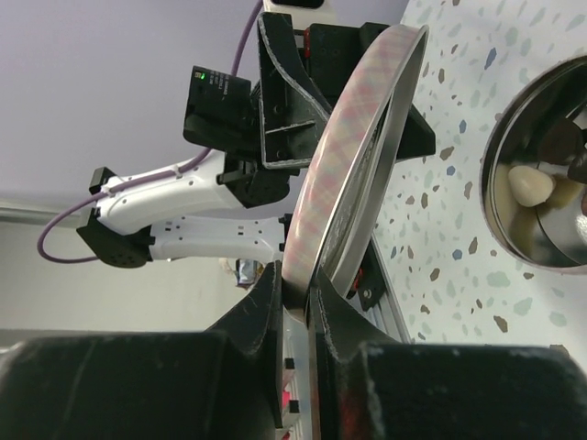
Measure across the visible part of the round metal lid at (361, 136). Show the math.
Physical size: about 11.1 cm
Endpoints: (301, 318), (398, 25)
Size in pixels = sqrt((398 - 301)^2 + (318 - 25)^2) = 309 px
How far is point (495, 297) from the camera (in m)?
0.343
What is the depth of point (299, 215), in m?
0.118
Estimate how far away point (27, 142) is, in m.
0.707
